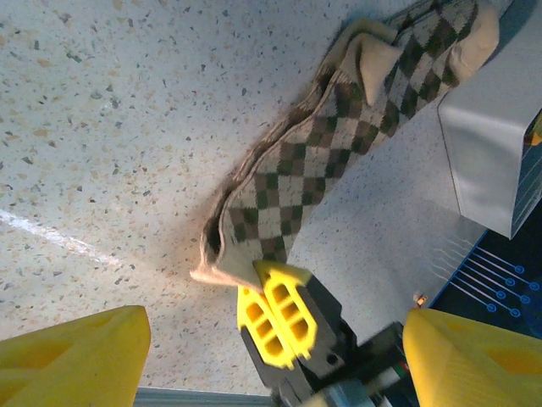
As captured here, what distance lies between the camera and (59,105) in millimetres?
128

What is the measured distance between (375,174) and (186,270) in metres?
0.20

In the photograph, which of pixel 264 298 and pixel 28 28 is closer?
pixel 28 28

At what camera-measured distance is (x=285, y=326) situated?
0.19 m

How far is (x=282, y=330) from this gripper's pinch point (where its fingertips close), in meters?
0.11

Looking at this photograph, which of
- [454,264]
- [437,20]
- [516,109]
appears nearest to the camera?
[437,20]

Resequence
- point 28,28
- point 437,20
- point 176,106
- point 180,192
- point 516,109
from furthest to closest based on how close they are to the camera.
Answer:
point 516,109
point 437,20
point 180,192
point 176,106
point 28,28

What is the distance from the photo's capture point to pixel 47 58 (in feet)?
0.39

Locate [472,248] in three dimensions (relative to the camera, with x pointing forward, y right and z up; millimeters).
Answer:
(763, 470, -107)

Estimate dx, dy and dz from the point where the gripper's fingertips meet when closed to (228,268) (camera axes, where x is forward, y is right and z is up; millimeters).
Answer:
(97, -26, -3)

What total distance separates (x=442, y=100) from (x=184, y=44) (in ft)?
0.92

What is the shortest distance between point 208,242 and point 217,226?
1.1 centimetres

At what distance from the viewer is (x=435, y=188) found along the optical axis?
0.43m

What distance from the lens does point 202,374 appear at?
0.28 metres

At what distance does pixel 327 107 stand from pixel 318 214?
99mm

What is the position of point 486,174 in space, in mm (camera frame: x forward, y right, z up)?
(379, 250, 33)

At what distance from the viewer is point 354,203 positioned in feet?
1.02

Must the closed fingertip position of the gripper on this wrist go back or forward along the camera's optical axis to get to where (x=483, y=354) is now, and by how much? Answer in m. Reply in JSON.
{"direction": "back", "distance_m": 0.028}

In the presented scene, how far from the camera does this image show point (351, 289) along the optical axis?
1.313 ft

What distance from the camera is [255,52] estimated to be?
0.17 m

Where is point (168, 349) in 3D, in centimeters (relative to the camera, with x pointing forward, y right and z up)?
(23.5, -7.4, -10.5)

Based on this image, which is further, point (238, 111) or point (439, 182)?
point (439, 182)

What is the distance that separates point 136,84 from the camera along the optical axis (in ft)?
0.47

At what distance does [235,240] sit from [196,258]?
0.03m

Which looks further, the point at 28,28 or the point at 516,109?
the point at 516,109

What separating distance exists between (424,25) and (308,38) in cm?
10.5

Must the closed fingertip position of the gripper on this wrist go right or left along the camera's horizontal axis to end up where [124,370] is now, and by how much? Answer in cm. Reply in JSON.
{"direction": "left", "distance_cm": 3.7}
